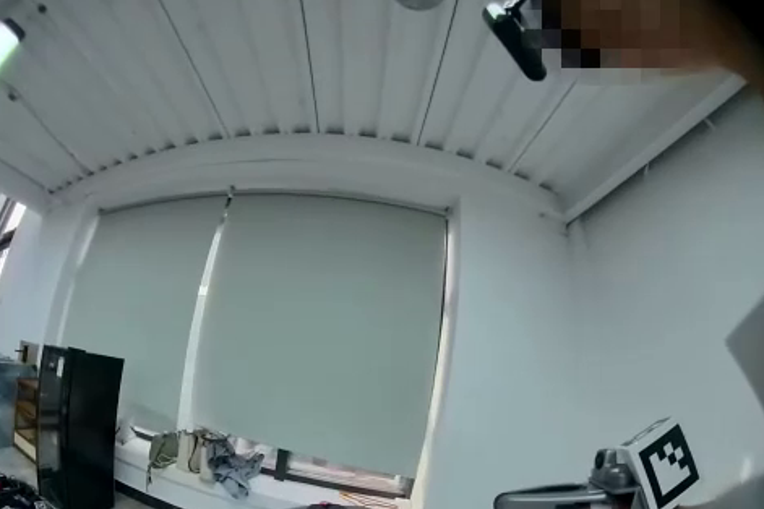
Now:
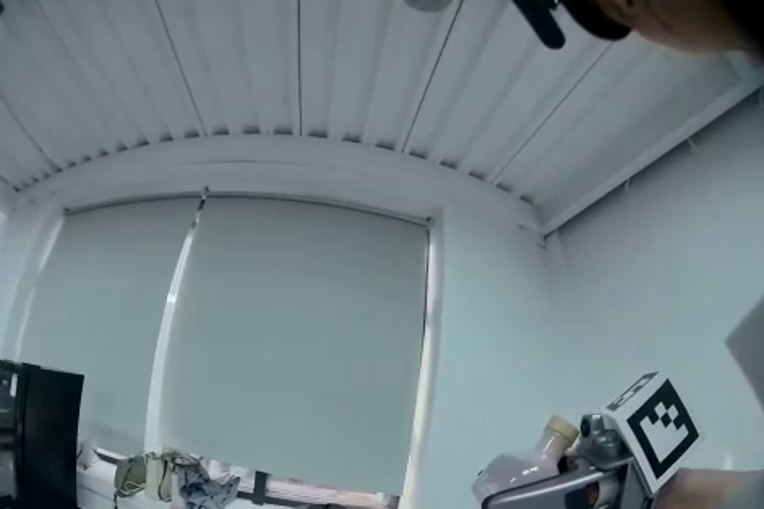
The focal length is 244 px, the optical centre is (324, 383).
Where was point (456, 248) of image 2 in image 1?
[473, 238]
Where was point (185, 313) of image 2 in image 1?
[216, 304]
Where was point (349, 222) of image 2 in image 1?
[369, 215]
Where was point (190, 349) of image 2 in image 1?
[221, 336]
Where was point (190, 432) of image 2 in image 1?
[220, 411]
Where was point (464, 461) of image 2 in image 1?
[477, 447]
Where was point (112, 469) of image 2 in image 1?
[147, 444]
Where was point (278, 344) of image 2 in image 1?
[301, 331]
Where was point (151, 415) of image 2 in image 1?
[184, 396]
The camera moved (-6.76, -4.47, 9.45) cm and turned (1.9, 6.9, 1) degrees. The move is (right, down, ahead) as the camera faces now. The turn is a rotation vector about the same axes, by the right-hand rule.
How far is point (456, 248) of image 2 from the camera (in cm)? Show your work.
In image 1: (473, 238)
Lens distortion: too large to triangulate
Depth by eye ~ 141.8 cm
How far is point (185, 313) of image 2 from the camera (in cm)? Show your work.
In image 1: (216, 304)
Lens distortion: too large to triangulate
Depth by eye ~ 151.6 cm
